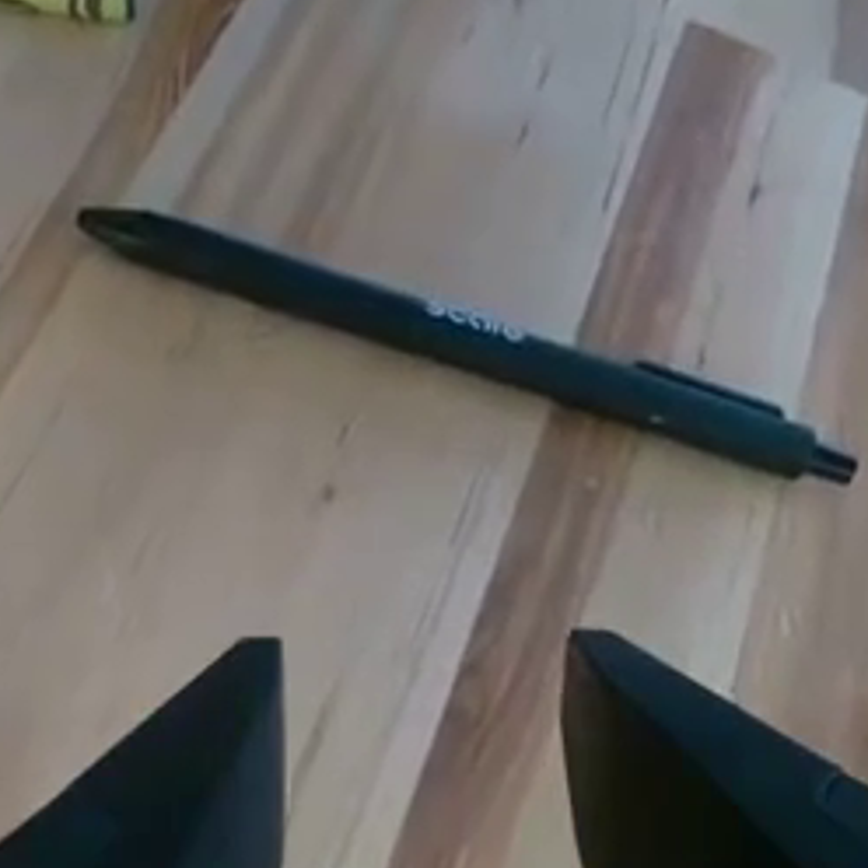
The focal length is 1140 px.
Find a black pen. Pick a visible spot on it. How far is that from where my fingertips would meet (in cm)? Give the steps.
Where the fingertips would meet: at (418, 685), depth: about 10.9 cm
Black pen: at (467, 344), depth: about 20.1 cm
Ahead = object depth - fingertip depth = 20.1 - 10.9 = 9.2 cm
Right of the fingertips: about 1.8 cm
Down from the fingertips: about -4.5 cm
Straight-line distance = sqrt(ahead^2 + right^2 + down^2) = sqrt(9.2^2 + 1.8^2 + (-4.5)^2) = 10.4 cm
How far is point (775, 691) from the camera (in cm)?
19.0
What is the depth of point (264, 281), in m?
0.201
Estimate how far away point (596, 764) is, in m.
0.090
